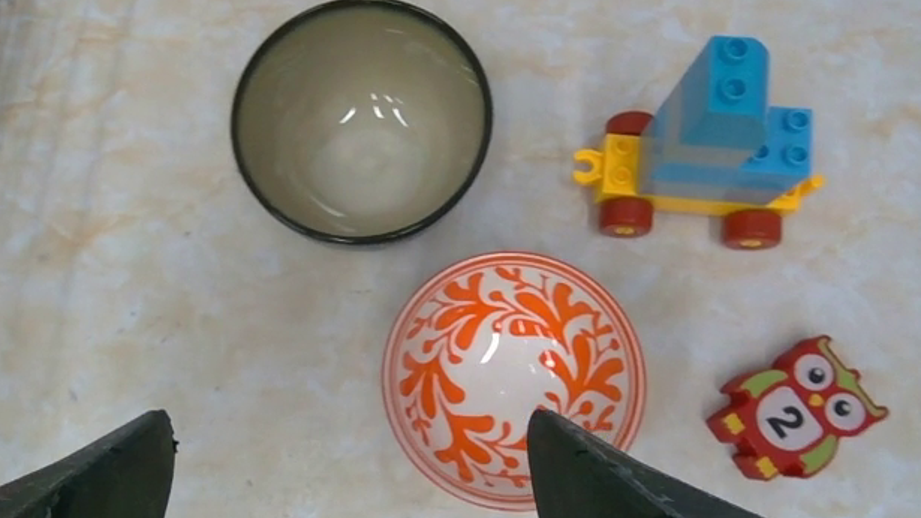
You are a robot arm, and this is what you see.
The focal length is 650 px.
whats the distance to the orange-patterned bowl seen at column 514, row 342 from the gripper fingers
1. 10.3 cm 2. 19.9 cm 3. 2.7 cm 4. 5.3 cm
2. 19.9 cm
